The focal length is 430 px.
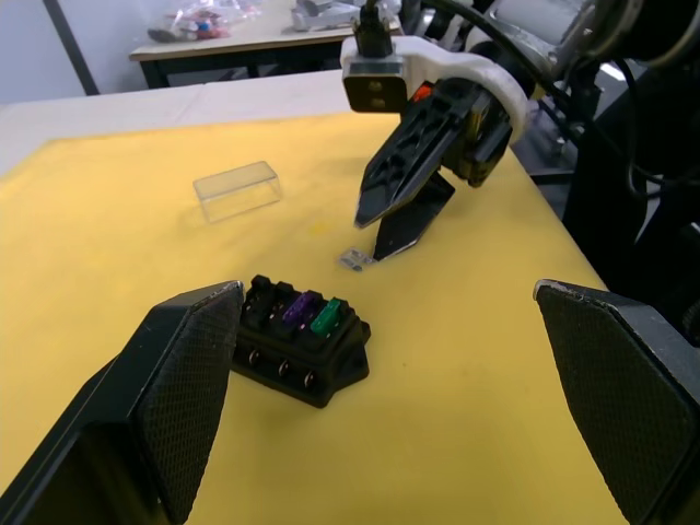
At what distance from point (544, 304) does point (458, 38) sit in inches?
9.13

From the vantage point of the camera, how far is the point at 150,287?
28.5cm

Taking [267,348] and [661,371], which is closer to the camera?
[661,371]

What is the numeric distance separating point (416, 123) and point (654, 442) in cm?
20.4

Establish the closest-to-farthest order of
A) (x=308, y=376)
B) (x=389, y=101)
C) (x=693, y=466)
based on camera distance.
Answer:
1. (x=693, y=466)
2. (x=308, y=376)
3. (x=389, y=101)

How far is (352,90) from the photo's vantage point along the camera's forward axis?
26.4cm

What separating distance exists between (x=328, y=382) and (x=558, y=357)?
0.119 m

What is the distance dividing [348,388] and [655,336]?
0.512 ft

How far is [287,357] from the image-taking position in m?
0.198

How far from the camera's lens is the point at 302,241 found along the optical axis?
0.305m

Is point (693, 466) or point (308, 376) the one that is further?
point (308, 376)

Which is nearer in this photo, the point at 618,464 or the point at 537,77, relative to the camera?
the point at 618,464

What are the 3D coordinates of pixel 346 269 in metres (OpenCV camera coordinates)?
(-0.003, 0.005, 0.271)

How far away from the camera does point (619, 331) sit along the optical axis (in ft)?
0.232

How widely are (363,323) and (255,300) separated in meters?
0.056

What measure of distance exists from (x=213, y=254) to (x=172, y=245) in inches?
1.58

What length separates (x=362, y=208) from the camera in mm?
235

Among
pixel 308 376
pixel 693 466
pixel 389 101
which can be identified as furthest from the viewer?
pixel 389 101

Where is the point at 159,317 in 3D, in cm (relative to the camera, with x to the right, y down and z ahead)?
(-3.3, 1.0, 7.3)

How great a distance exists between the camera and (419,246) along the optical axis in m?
0.276

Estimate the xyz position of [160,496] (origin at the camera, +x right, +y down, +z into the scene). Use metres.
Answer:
(-0.028, 0.035, 0.063)

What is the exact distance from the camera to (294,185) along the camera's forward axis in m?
0.366

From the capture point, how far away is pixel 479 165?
0.254 metres
